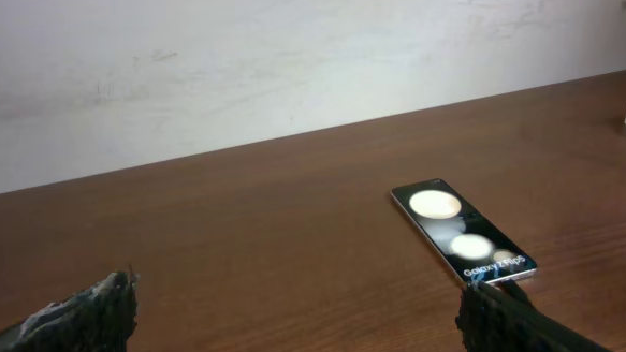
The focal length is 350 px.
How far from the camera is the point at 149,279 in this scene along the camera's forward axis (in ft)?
1.161

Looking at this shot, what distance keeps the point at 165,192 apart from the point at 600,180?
1.871ft

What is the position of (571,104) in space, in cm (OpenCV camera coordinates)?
(46.7, -12.9, 63.3)

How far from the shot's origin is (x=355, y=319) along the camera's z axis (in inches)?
11.47

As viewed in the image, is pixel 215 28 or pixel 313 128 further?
pixel 313 128

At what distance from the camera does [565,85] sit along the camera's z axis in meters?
0.724

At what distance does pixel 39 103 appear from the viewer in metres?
0.513

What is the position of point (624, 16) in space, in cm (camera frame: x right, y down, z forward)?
(62.0, -31.8, 70.3)

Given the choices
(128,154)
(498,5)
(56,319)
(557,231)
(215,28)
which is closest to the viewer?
(56,319)

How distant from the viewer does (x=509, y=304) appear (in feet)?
0.263

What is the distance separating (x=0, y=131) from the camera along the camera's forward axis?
517 millimetres

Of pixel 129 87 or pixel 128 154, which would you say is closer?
pixel 129 87

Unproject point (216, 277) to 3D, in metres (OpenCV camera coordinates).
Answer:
(-0.098, 0.102, 0.349)

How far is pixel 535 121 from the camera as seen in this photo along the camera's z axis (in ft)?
1.926

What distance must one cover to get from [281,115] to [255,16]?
166mm

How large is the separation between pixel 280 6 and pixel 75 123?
0.372 metres

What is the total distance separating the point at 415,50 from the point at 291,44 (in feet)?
0.740

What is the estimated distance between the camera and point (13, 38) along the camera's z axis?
0.469 m

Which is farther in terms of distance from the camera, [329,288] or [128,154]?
[128,154]

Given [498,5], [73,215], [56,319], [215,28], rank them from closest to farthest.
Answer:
[56,319] → [73,215] → [215,28] → [498,5]

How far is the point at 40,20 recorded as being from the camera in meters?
0.468

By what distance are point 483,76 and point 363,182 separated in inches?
15.50

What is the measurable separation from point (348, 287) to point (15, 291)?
0.349m
